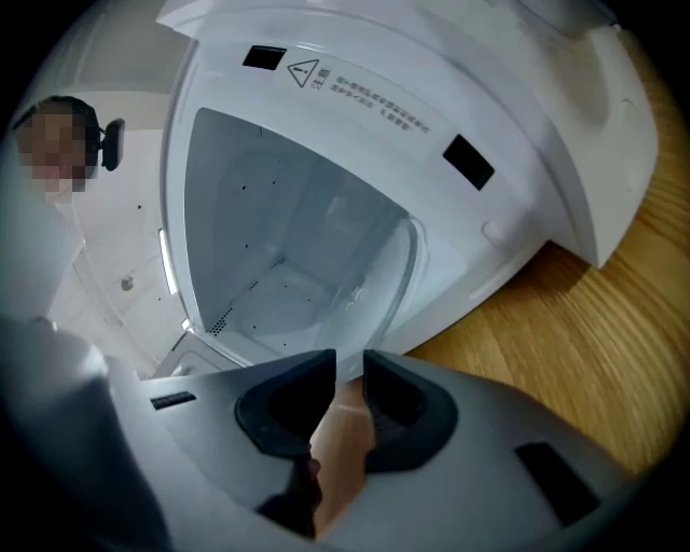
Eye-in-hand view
Operator: Could you figure out which of the surface at x=277, y=352 and the surface at x=333, y=210 is farther away?
Robot: The surface at x=333, y=210.
Operator: Estimate depth: the surface at x=216, y=210.
Robot: 0.124 meters.
Operator: The surface at x=244, y=234 is how far from the camera?
Robot: 0.210 meters.
Operator: Could you estimate how far the surface at x=248, y=270 is from the camera?
Robot: 0.269 meters.
Operator: Given 0.3 meters, is the surface at x=331, y=290 nearer the camera than that? Reply YES or NO.
Robot: NO.
Operator: What depth would a depth sensor at the camera report for the surface at x=290, y=332?
Robot: 0.289 meters.
Operator: In the actual world, the surface at x=216, y=210 is how far from the surface at x=290, y=332?
Robot: 0.240 meters.
Operator: The surface at x=331, y=290 from the surface at x=244, y=234, distance?
Robot: 0.242 meters.
